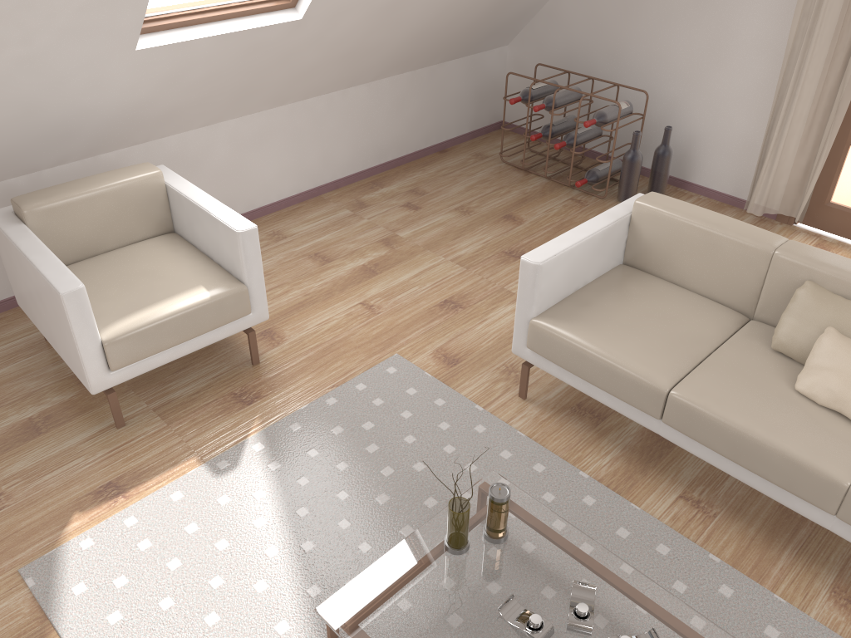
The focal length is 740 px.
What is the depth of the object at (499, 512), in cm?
212.7
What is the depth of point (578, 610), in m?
1.936
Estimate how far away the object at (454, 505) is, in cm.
204.7
